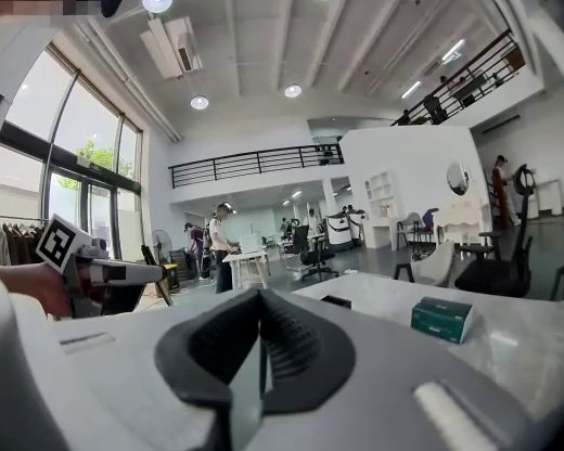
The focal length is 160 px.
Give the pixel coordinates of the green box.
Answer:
(443, 319)

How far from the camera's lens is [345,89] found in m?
5.607

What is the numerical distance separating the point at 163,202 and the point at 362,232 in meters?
6.139

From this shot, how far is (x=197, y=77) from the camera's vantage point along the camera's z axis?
11.526 feet

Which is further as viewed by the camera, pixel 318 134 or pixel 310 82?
pixel 318 134

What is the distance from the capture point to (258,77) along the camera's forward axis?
4.409 meters

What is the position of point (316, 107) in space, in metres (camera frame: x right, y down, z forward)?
(1.514, -4.704, 5.659)

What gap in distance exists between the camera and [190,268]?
4.214m

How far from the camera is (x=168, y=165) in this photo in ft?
15.185

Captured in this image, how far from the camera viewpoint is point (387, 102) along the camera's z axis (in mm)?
6223

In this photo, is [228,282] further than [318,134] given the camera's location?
No

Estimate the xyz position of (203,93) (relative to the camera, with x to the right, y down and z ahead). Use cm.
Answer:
(-265.0, -460.0, 422.6)

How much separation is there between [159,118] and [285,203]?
594.5 centimetres

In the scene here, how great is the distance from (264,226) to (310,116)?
5.024 meters

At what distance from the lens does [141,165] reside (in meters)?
3.421

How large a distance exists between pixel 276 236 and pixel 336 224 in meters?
3.246

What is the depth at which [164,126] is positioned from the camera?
393.1cm

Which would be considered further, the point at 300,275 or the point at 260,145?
the point at 260,145
